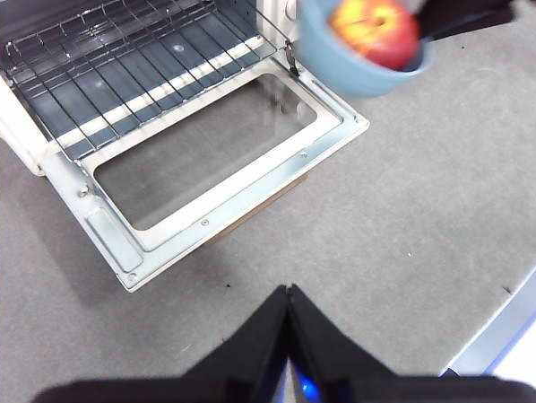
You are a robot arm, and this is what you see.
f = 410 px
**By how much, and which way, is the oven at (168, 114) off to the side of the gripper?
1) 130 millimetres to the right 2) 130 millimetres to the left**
2) 130 millimetres to the left

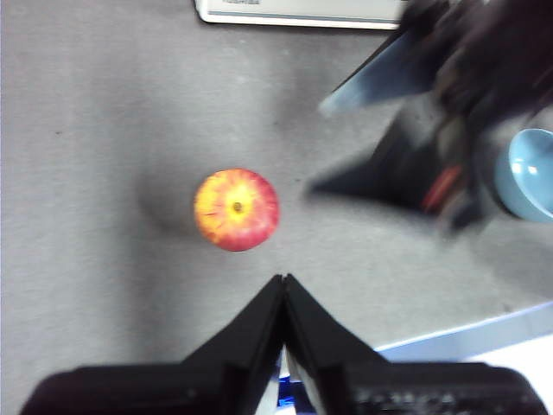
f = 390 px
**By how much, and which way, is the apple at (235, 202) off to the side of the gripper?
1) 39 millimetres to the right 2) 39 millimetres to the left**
2) 39 millimetres to the left

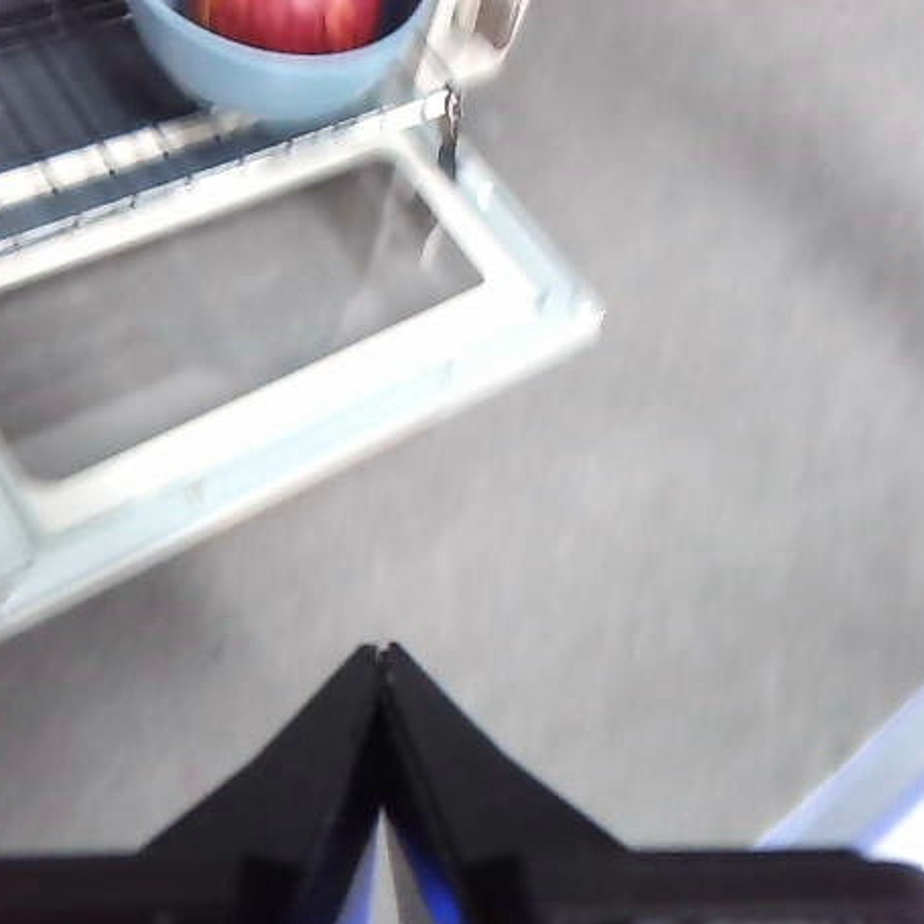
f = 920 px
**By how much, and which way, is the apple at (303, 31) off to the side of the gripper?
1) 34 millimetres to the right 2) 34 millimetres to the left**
2) 34 millimetres to the left

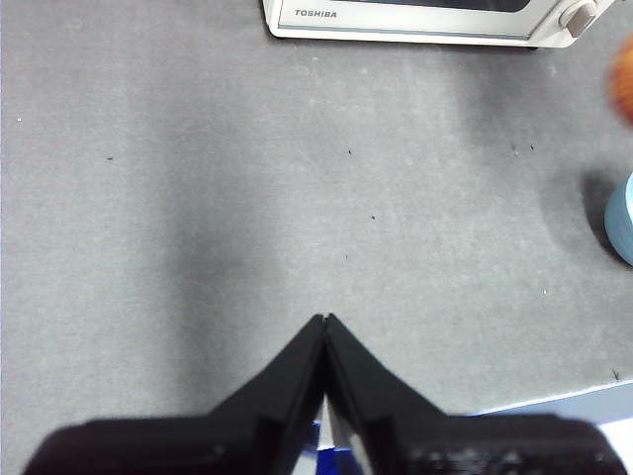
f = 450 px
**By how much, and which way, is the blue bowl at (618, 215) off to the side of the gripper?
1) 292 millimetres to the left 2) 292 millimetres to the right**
2) 292 millimetres to the right

